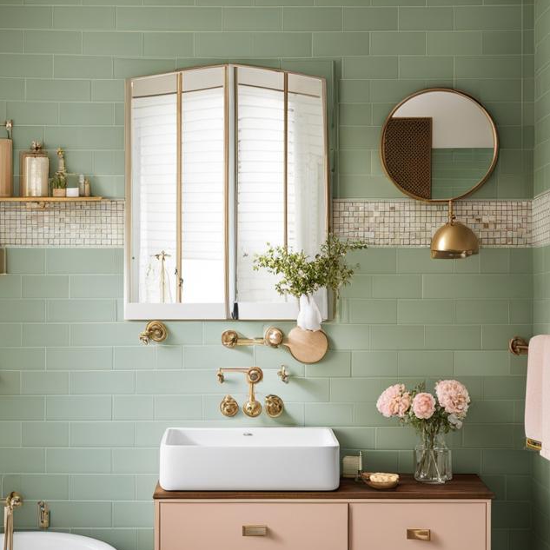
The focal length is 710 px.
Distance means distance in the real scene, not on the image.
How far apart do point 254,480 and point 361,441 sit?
0.58 m

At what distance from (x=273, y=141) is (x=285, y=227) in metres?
0.35

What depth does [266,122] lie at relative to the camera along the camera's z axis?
2874mm

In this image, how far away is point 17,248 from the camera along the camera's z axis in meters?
2.80

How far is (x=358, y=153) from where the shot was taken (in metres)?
2.91

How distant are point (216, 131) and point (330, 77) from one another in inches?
19.8

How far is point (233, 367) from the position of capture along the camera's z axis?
281 centimetres

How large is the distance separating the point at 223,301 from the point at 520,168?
1.30 meters

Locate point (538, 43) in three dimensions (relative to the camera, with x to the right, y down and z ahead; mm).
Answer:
(1030, -901, 2940)

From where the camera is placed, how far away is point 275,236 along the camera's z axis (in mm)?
2836

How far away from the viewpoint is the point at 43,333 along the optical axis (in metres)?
2.78

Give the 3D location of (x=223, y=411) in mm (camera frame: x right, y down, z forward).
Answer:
(-204, 543, 2773)

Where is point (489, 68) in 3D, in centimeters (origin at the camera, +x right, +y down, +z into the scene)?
(85, -82, 296)

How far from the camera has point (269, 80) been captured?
9.46 feet

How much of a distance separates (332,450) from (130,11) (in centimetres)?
189

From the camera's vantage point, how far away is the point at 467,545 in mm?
2446

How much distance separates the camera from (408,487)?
8.36 feet

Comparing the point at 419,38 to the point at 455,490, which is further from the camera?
the point at 419,38

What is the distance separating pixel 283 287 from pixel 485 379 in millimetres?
892
